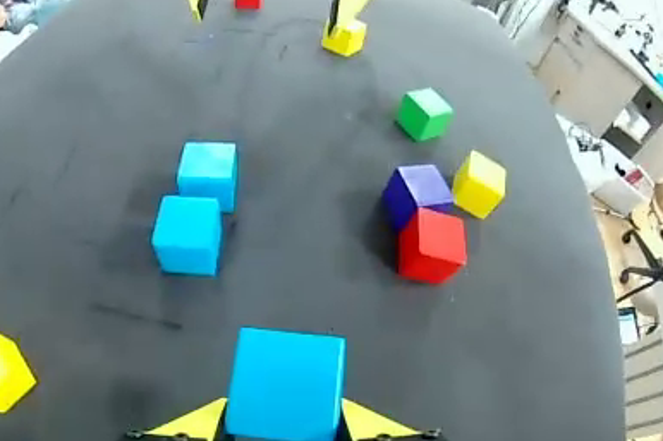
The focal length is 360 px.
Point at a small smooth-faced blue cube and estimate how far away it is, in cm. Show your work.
Position in the image: (208, 163)
Endpoints: (177, 177), (236, 177)
Size in the image = 236 − 177 = 59 px
Physical size ≈ 3.2 cm
Distance = focal length × physical size / size in the image = 360 × 3.2 / 59 = 19.5 cm
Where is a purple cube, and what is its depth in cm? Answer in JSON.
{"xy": [419, 186], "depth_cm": 20.0}
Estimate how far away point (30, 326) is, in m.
0.168
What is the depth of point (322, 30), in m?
0.334
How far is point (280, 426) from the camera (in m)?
0.088
